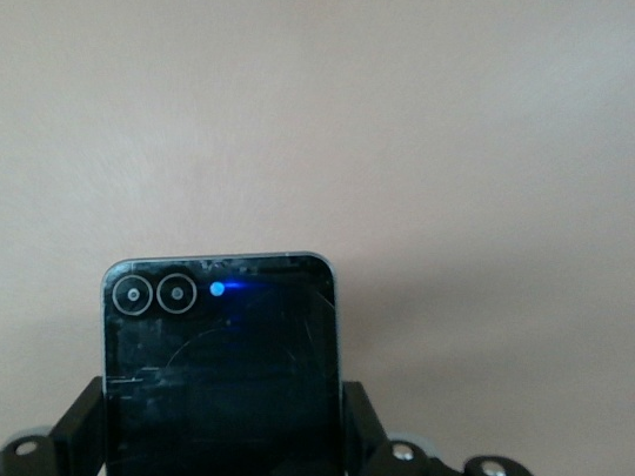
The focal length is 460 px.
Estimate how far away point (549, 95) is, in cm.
23.7
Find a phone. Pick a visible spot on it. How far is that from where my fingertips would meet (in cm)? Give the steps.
Where the fingertips would meet: at (231, 397), depth ~ 16.4 cm
Phone: at (224, 389), depth ~ 14.2 cm
Forward = object depth - fingertip depth = 14.2 - 16.4 = -2.2 cm
Right of the fingertips ~ -0.1 cm
Down from the fingertips ~ -1.0 cm
Total distance = sqrt(forward**2 + right**2 + down**2) = sqrt((-2.2)**2 + (-0.1)**2 + (-1.0)**2) = 2.4 cm
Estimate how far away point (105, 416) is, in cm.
14.1
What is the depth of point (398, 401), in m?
0.234
